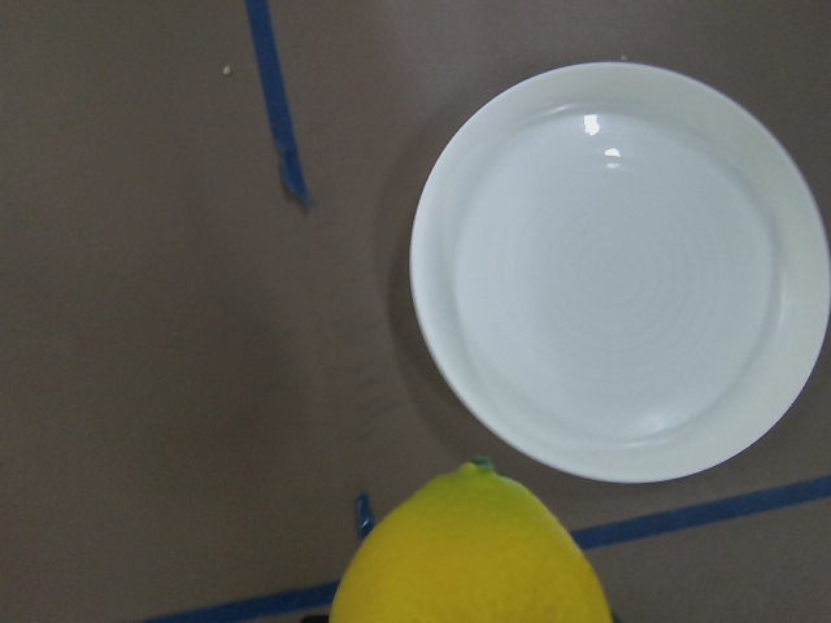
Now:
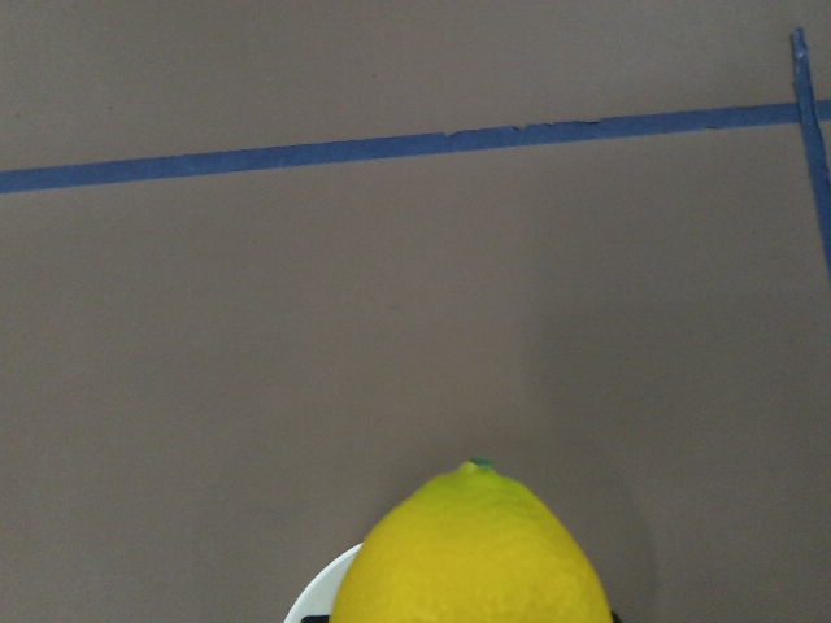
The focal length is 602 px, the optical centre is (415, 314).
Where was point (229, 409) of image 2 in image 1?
out of view
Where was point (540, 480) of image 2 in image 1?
out of view
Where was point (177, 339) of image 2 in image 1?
out of view
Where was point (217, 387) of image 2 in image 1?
out of view
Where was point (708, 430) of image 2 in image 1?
out of view
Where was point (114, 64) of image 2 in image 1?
out of view
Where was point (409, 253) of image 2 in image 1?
out of view
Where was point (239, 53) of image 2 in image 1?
out of view
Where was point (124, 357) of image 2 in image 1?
out of view
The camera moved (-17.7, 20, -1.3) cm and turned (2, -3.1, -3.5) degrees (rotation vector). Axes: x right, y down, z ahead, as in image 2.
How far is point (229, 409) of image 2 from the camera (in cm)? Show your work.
In image 1: out of view, so can't triangulate
Estimated depth ≈ 26.1 cm
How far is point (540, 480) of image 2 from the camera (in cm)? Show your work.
In image 1: out of view, so can't triangulate
Estimated depth ≈ 26.0 cm
